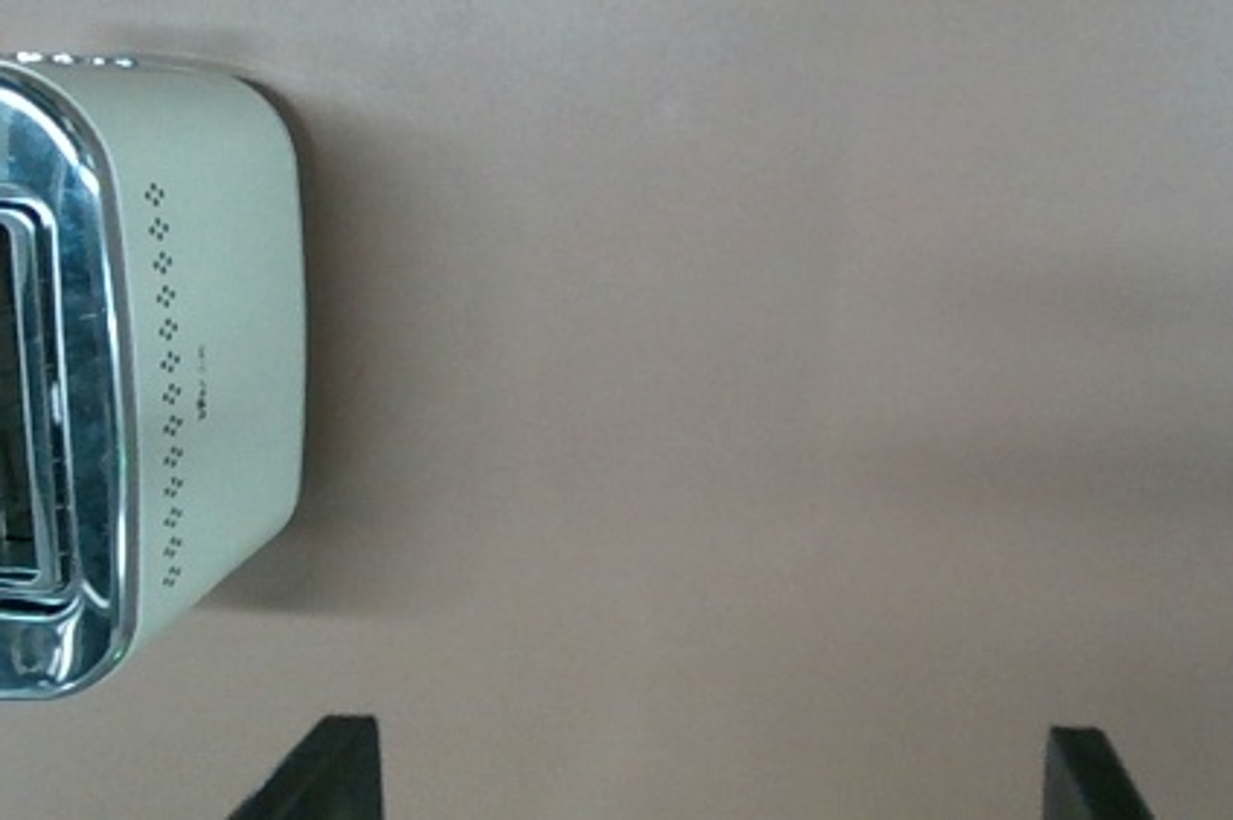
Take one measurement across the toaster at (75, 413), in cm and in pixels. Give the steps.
Actual span ≈ 25.0 cm
Edges: (75, 56), (75, 690)
Span in pixels = 690 − 56 = 634 px
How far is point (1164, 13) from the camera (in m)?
0.549
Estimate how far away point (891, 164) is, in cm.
56.8
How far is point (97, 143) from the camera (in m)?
0.402
